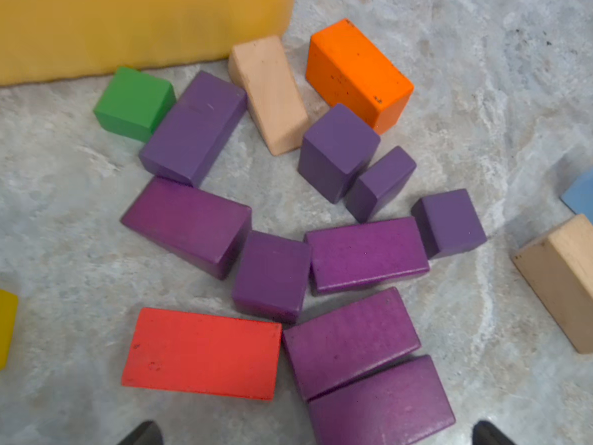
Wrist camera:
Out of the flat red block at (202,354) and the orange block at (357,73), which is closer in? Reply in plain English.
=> Comparing the flat red block at (202,354) and the orange block at (357,73), the smaller distance from the camera belongs to the flat red block.
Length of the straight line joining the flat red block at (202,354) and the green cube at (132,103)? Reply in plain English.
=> The actual distance between the flat red block at (202,354) and the green cube at (132,103) is close to 135 mm.
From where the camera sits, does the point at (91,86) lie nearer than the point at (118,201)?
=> No.
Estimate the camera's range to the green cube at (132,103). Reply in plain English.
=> The z-distance from the camera to the green cube at (132,103) is 196 mm.
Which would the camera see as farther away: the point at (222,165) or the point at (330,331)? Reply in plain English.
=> Seen from the camera, of the point at (222,165) and the point at (330,331) the further one is the point at (222,165).
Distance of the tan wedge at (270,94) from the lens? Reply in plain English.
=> Relative to the camera, the tan wedge at (270,94) sits at a depth of 207 mm.
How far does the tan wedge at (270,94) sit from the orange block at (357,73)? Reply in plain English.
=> The straight-line distance between the orange block at (357,73) and the tan wedge at (270,94) is 53 mm.
